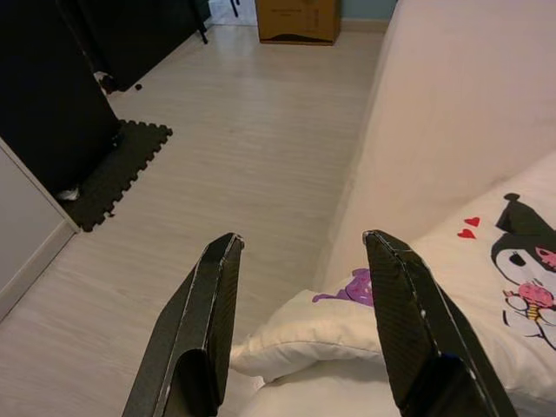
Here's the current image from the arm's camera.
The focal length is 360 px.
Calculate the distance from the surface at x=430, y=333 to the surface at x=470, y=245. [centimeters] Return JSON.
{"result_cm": 43.6}
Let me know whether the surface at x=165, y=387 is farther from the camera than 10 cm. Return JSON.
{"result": false}
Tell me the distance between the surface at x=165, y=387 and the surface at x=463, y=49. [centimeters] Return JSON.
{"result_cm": 106.8}
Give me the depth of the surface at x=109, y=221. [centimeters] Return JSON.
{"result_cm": 122.6}
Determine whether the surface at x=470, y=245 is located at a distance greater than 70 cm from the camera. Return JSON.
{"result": false}
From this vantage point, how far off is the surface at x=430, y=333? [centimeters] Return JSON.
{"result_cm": 7.0}
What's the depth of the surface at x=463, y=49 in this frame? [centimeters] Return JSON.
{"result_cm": 90.5}
